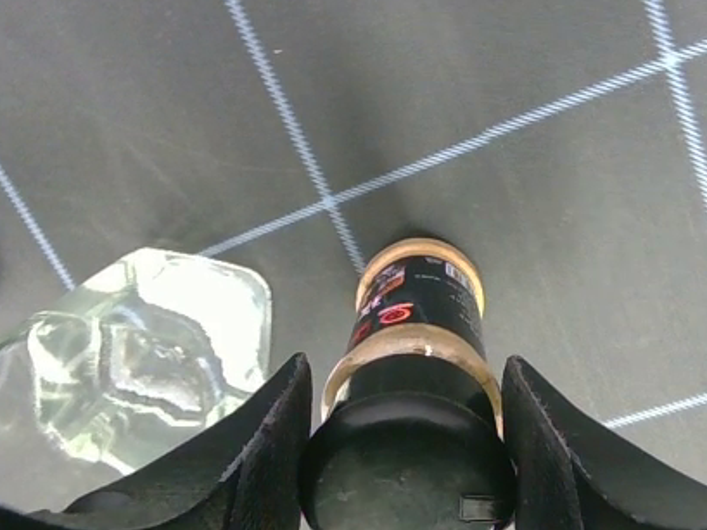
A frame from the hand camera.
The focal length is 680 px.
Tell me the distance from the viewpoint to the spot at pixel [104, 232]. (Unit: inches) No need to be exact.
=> 10 in
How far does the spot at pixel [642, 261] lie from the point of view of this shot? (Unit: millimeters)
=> 203 mm
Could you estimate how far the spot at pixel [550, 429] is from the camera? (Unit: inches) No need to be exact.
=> 4 in
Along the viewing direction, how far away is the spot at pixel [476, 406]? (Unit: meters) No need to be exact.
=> 0.13 m
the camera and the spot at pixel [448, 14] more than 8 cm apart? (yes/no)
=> Yes
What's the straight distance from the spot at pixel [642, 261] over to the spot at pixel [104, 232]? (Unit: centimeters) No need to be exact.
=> 18 cm
